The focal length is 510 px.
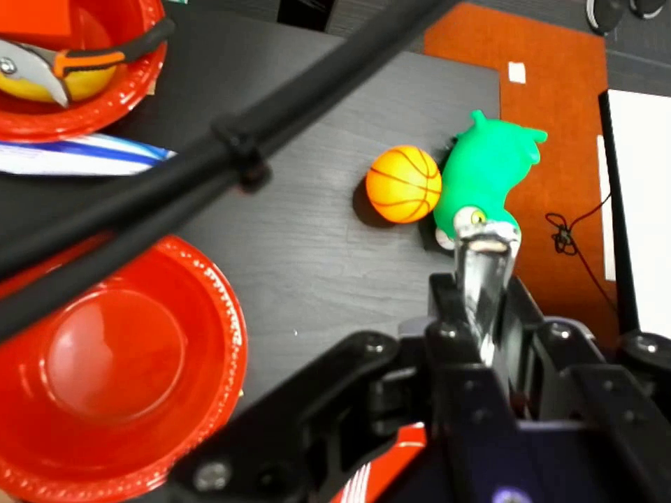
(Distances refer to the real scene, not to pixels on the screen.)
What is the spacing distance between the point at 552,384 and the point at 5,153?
15.04 inches

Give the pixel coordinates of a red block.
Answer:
(29, 17)

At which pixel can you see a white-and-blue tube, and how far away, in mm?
[61,155], 370 mm

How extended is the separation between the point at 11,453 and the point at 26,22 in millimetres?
276

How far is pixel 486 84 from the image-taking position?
510mm

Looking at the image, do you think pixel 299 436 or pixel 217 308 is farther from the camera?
pixel 217 308

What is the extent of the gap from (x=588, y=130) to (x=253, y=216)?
4.744 ft

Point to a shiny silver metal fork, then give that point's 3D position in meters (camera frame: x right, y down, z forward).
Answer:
(481, 279), at (0.043, 0.008, 0.149)

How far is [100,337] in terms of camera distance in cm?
38.4

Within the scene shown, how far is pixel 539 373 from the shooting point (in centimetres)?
12.1

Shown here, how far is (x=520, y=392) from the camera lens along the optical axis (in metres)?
0.13

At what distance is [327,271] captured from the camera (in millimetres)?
435

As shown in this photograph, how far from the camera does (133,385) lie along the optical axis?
1.258 feet

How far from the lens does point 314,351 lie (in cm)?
42.0

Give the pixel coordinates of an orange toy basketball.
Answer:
(403, 184)

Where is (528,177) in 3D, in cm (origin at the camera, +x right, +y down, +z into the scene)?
(56.2, -21.7, 145.1)

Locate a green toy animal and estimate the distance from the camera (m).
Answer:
(487, 163), 0.429 m

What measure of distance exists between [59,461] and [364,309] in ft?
0.77

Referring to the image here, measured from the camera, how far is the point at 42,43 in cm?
37.2

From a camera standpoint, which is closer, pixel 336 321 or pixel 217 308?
pixel 217 308

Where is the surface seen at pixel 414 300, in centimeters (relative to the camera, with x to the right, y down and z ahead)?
(7.0, 4.4, 44.9)
